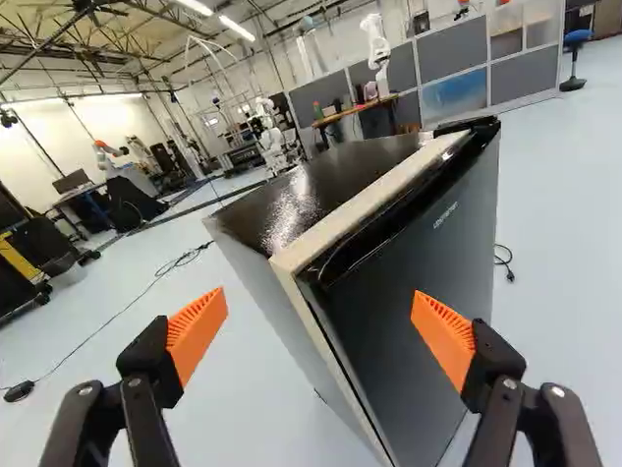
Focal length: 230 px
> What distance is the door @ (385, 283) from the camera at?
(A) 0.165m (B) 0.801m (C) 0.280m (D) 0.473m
C
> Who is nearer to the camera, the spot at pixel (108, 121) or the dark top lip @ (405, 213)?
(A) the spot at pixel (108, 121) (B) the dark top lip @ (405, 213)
B
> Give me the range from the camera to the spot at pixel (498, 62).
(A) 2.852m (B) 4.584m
A
